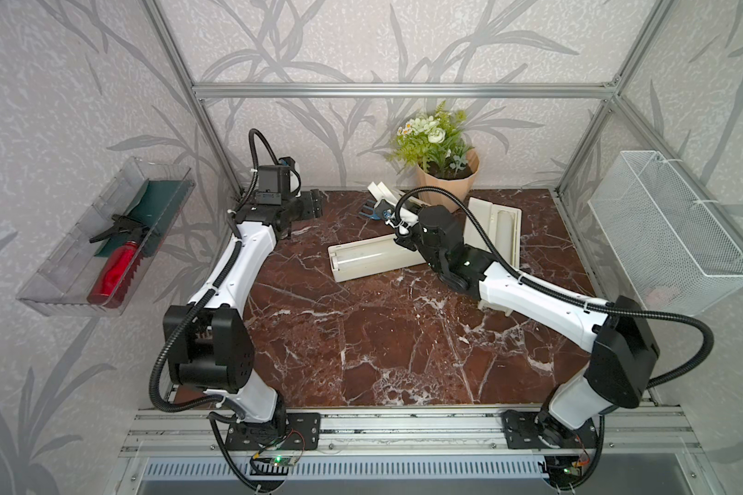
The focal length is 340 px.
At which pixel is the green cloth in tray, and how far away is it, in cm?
(158, 201), 77.8 cm
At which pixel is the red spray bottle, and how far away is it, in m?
(110, 284), 0.575 m
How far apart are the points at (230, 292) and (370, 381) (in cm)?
48.7
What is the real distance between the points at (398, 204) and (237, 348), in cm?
34.6
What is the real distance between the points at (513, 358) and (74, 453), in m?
0.933
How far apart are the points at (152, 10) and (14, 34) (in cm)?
33.0
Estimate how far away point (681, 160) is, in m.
0.774
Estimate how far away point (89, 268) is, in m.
0.651
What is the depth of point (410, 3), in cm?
81.7
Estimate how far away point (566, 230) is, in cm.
112.2
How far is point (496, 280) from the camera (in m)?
0.550
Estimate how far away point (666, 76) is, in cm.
82.0
